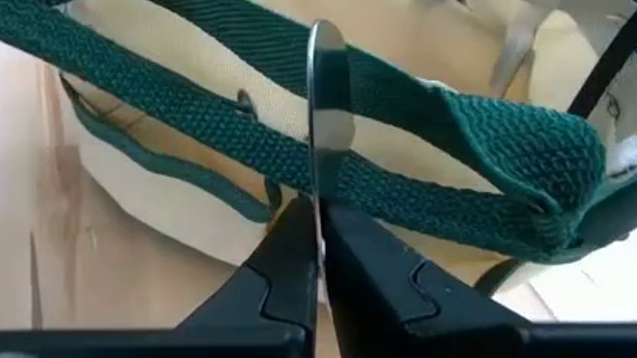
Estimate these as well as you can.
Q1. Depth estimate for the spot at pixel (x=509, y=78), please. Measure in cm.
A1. 19.9 centimeters

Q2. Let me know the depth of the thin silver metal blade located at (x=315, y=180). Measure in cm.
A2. 10.5 centimeters

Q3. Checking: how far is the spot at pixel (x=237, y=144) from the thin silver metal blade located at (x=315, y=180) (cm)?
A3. 2.0 centimeters

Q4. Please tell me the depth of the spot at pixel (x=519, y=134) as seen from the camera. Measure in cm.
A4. 9.3 centimeters

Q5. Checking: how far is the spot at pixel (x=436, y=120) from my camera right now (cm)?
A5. 10.0 centimeters

